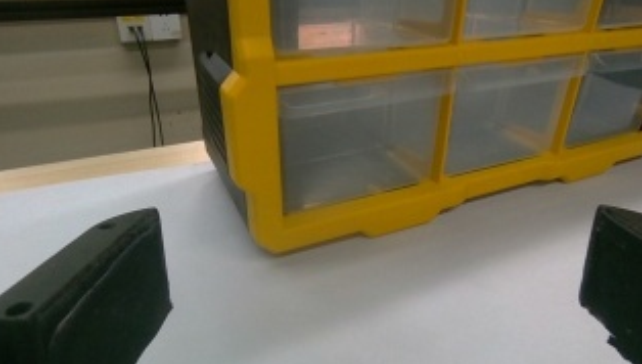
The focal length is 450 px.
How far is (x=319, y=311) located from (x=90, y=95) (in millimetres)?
1381

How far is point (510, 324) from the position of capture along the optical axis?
0.232 meters

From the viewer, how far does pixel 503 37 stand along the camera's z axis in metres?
0.287

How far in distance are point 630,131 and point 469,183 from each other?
0.660 feet

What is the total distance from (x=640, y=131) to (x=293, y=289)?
1.187ft

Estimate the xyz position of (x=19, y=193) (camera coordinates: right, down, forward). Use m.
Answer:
(-0.237, 0.009, 0.351)

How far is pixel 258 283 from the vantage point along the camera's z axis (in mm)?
258

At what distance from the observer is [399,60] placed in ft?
0.834

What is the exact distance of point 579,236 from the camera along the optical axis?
301 millimetres

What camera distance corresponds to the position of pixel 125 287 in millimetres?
78

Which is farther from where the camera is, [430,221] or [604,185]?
[604,185]

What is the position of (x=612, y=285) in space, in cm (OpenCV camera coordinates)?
(5.6, 2.0, 8.3)

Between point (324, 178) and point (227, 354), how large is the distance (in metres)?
0.117

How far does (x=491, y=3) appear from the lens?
0.271 meters

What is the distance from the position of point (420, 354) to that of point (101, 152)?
1.475 meters

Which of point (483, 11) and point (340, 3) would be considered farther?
point (483, 11)

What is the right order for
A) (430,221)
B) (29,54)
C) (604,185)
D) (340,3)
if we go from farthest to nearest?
(29,54) > (604,185) > (430,221) > (340,3)

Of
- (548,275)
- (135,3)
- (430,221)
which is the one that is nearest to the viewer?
(548,275)

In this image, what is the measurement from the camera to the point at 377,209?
0.287 metres

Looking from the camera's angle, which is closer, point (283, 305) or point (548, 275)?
point (283, 305)

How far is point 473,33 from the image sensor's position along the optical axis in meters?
0.275

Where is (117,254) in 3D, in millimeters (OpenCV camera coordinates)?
(-35, 13, 77)

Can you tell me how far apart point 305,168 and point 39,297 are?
0.210m
